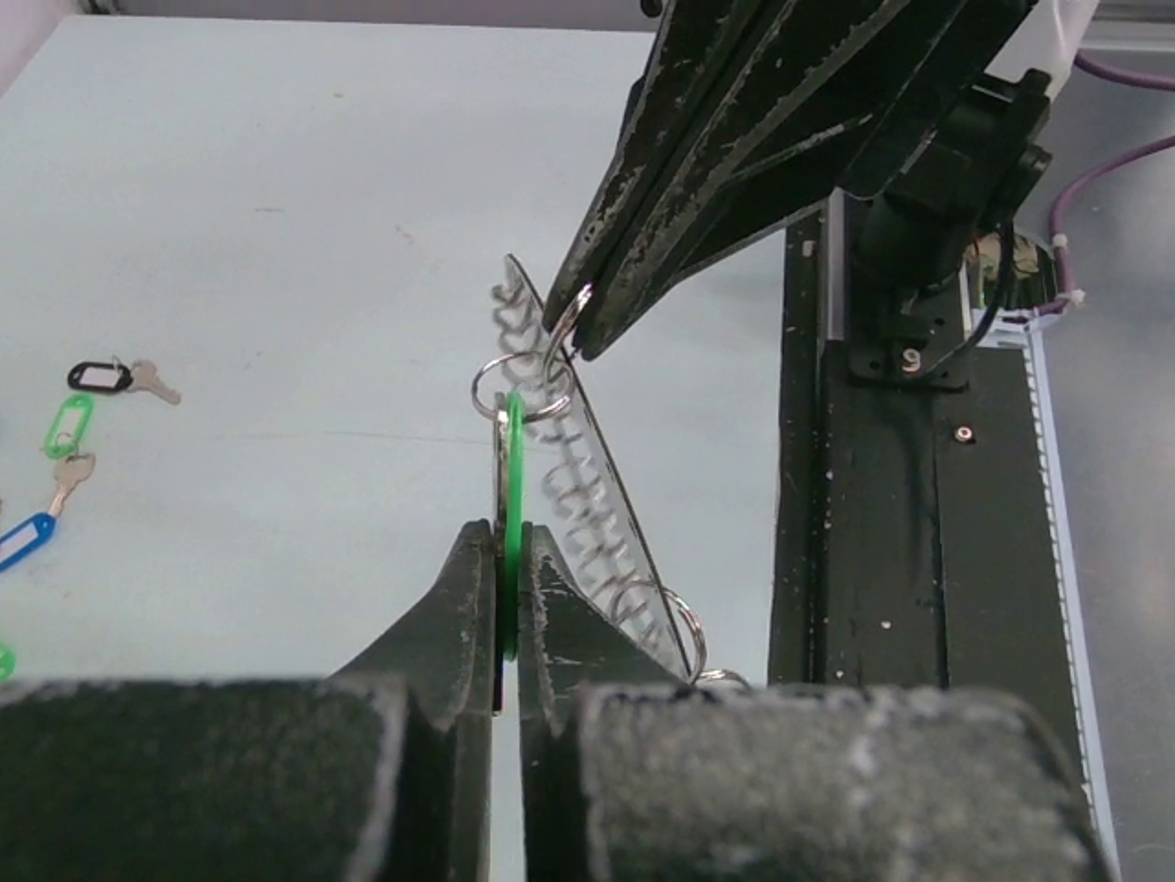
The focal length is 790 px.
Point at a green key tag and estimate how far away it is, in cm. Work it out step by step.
Location: (68, 427)
Opposite edges: (56, 458), (80, 394)
Apparent span = √((80 − 56)² + (458 − 394)²) = 68 px
Physical span ≈ 4.7 cm
Depth = focal length × physical span ÷ apparent span = 790 × 4.7 ÷ 68 = 54.6 cm
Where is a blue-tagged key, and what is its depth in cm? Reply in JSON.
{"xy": [30, 533], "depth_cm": 48.2}
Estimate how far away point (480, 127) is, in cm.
64.3
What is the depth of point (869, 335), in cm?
49.3
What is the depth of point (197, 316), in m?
0.565
